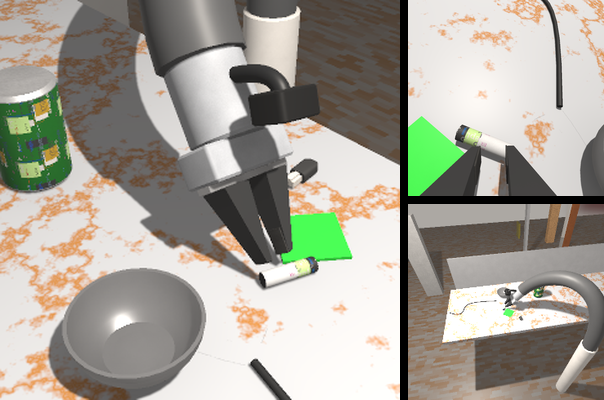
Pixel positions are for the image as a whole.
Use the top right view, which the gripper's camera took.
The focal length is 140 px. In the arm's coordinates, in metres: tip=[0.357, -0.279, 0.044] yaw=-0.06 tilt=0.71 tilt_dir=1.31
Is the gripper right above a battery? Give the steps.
Battery: at (482, 140)
Where the gripper would land if lowered vertically: (490, 155)
Gap right in the picture ≈ -0.009 m
Gap up in the picture ≈ 0.011 m
Picture right, in the arm's axes = (cos(yaw), sin(yaw)) = (cos(-0.06), sin(-0.06)) = (0.998, -0.060)
Picture up, in the arm's axes = (-sin(yaw), cos(yaw)) = (0.060, 0.998)
Move = gap right · picture right + gap up · picture up = -0.009 · (0.998, -0.060) + 0.011 · (0.060, 0.998) = (-0.008, 0.012) m
Target = tip + move = (0.357, -0.279) + (-0.008, 0.012) = (0.349, -0.267) m
Length of the move = √((-0.008)² + 0.012²) = 0.014 m
Lined up (within 0.02 m)? 0.014 < 0.02, so yes
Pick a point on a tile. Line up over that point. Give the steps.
Tile: at (428, 155)
Where the gripper would land if lowered vertically: (490, 155)
Gap right in the picture ≈ -0.052 m
Gap up in the picture ≈ 0.000 m
Picture right, in the arm's axes = (cos(yaw), sin(yaw)) = (cos(-0.06), sin(-0.06)) = (0.998, -0.060)
Picture up, in the arm's axes = (-sin(yaw), cos(yaw)) = (0.060, 0.998)
Move = gap right · picture right + gap up · picture up = -0.052 · (0.998, -0.060) + 0.000 · (0.060, 0.998) = (-0.052, 0.003) m
Target = tip + move = (0.357, -0.279) + (-0.052, 0.003) = (0.305, -0.276) m
Length of the move = √((-0.052)² + 0.003²) = 0.052 m
Lined up before moving (within 0.02 m)? 0.052 ≥ 0.02, so no
